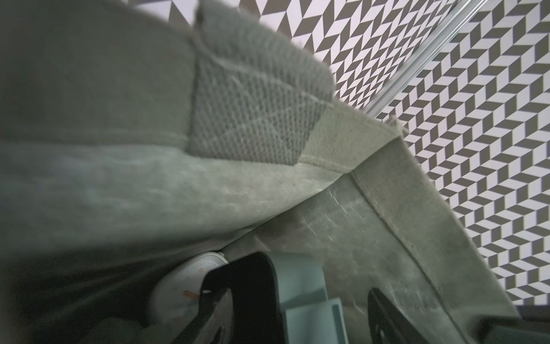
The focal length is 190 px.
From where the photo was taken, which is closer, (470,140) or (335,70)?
(335,70)

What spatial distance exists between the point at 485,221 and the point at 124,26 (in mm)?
715

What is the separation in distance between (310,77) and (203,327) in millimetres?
84

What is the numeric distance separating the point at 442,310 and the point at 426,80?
56.1 cm

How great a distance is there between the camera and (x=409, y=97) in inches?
20.83

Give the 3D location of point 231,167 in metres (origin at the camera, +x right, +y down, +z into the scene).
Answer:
(-0.019, -0.003, 0.074)

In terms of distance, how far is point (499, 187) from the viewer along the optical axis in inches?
17.87

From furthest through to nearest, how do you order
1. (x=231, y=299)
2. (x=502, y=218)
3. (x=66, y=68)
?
(x=502, y=218) → (x=231, y=299) → (x=66, y=68)

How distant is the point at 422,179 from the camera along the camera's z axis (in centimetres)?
11.3

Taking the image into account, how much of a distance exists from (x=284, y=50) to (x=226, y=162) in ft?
0.129

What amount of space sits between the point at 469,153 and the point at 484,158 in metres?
0.030

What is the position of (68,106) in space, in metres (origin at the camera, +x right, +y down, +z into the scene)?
(-0.048, -0.015, 0.043)

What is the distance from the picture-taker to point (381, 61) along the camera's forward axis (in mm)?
421

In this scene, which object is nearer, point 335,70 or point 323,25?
point 323,25

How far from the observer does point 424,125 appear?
0.519 metres

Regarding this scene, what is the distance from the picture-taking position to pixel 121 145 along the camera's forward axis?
0.053 meters

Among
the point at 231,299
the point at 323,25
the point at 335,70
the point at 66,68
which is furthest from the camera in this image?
the point at 335,70

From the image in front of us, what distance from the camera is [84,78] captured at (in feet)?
0.137

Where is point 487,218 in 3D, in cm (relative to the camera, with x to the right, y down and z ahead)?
(51.5, 9.8, 47.7)

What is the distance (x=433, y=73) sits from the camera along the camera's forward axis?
1.604 feet

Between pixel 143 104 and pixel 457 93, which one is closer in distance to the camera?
pixel 143 104

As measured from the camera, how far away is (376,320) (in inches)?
3.08
